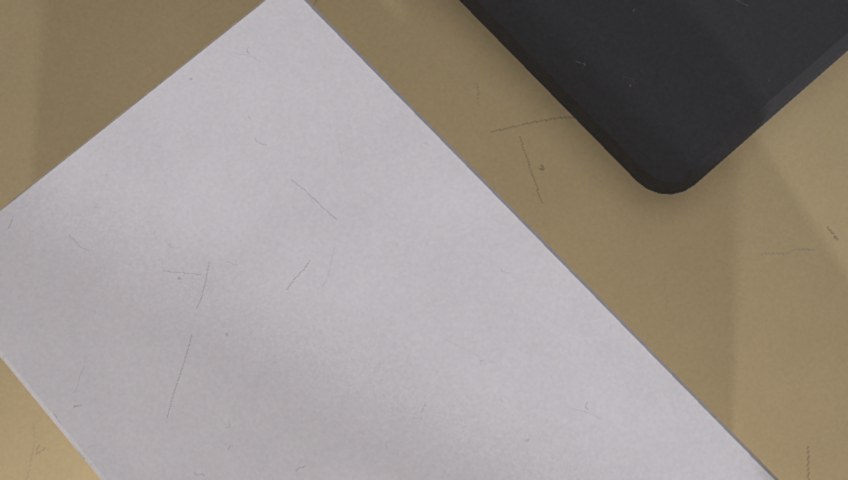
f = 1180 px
Q: how far is it point [708, 399] to point [760, 61]
Use centimeters. Answer in a sentence.
A: I get 7.6 centimeters.
Q: how far is it point [507, 1] to point [454, 384]
Use centimeters. Answer in a sentence.
A: I get 10.5 centimeters.
Q: how far is it point [831, 33] to point [299, 477]
Use centimeters. Answer in a sentence.
A: I get 15.8 centimeters.
Q: Can you tell if point [760, 61] is closer to the camera than point [684, 455]?
A: No.
Q: Identify whichever of point [708, 399] and point [299, 477] lies farther from the camera. Answer in a sentence.
A: The more distant is point [708, 399].
